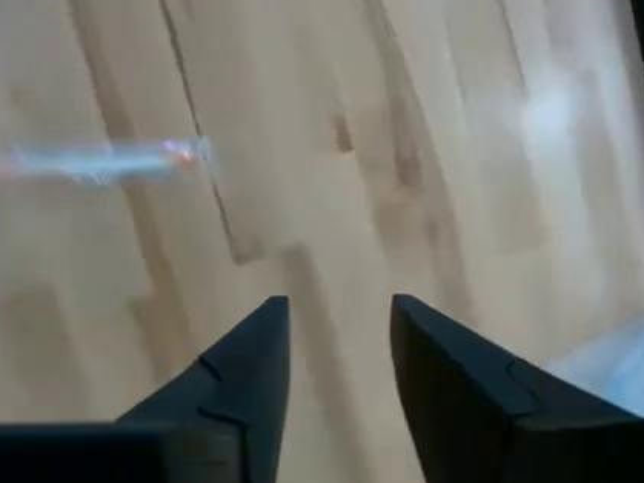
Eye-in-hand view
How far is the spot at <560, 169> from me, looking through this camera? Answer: 36.3 centimeters
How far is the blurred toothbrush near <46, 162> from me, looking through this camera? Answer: 23.1 centimeters
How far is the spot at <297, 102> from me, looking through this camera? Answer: 28.2 centimeters
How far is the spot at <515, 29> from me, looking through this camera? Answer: 34.7 centimeters
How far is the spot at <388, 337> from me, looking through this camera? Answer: 30.6 centimeters
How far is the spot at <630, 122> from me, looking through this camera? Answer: 39.3 centimeters
